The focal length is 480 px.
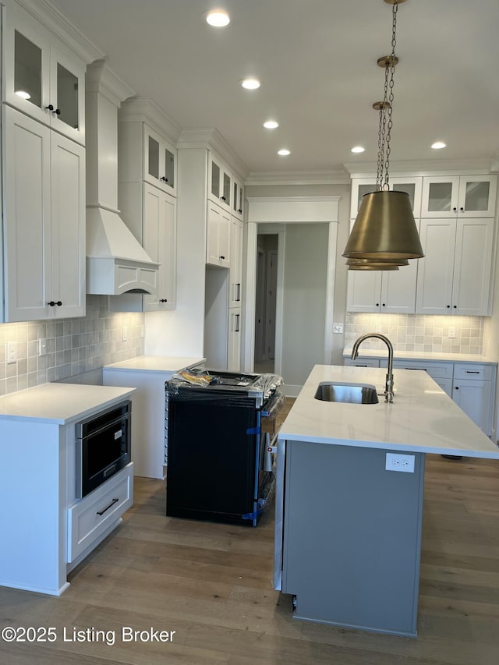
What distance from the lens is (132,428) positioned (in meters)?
3.87

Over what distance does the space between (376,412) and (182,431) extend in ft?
4.21

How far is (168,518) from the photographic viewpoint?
3203 millimetres

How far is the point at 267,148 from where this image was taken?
4844 millimetres

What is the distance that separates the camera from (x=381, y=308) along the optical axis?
17.7 ft

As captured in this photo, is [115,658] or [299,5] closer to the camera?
[115,658]

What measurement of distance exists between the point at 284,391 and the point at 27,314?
4.81 meters

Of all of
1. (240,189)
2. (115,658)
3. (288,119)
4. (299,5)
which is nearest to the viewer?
(115,658)

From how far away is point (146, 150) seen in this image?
3863 millimetres

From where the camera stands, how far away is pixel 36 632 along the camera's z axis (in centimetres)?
211

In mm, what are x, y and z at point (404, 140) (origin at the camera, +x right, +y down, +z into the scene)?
(1456, -1805, 4496)

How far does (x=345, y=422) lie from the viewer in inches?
89.7

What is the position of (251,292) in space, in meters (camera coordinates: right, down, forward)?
(0.02, -0.51, 6.10)

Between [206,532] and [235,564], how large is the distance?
16.2 inches

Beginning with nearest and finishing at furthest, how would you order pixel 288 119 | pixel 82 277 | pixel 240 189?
pixel 82 277, pixel 288 119, pixel 240 189

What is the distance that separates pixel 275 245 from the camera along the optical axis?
9352 mm

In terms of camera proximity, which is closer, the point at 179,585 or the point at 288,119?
the point at 179,585

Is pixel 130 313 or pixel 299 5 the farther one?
pixel 130 313

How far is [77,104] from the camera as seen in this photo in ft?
9.55

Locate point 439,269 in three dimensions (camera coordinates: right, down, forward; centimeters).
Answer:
(208, -69, 523)

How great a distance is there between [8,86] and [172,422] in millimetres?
2073

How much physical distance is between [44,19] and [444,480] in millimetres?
4245

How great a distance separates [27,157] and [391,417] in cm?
228
